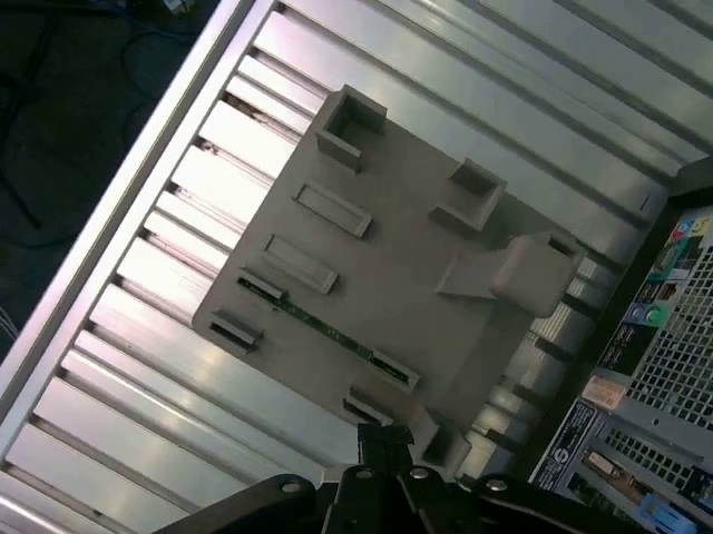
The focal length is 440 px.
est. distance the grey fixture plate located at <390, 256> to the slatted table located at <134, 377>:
21.0 cm
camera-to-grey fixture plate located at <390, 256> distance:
32.3 cm
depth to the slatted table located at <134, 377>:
32.6 cm
